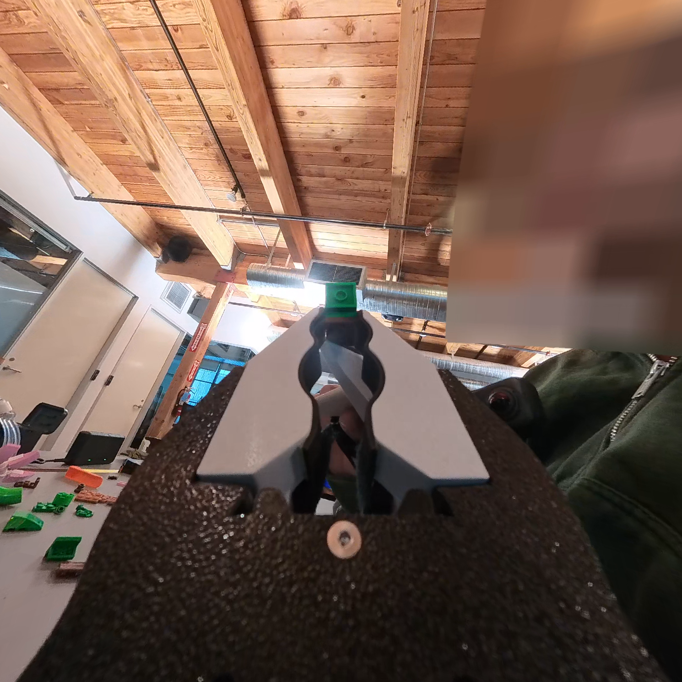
the surface at [640, 630] observed depth = 5.1 inches
viewer distance to the surface at [271, 185] = 109.4 inches
the surface at [567, 497] depth estimate = 7.1 inches
the surface at [440, 409] depth estimate = 3.1 inches
depth reading for the surface at [146, 267] = 175.1 inches
